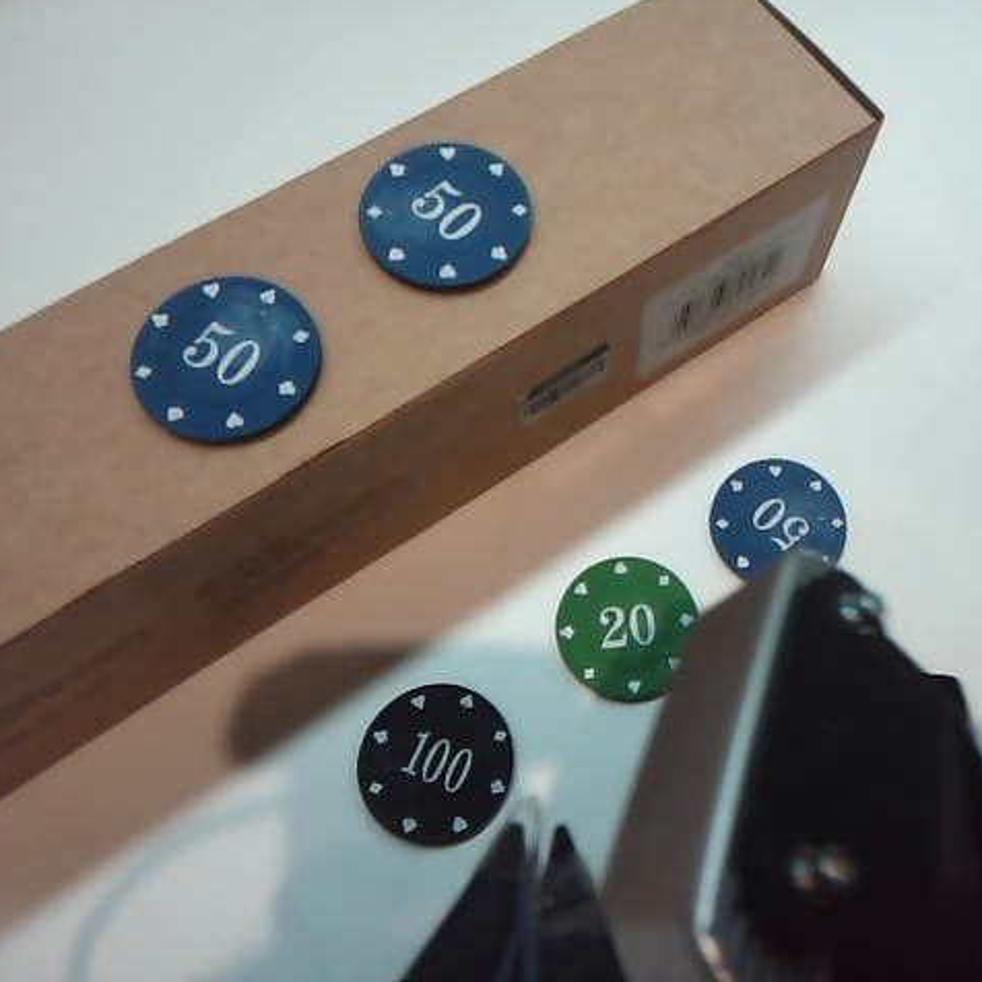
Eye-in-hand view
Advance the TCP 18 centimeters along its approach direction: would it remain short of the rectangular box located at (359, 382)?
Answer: No.
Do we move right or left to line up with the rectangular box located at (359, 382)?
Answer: That's left.
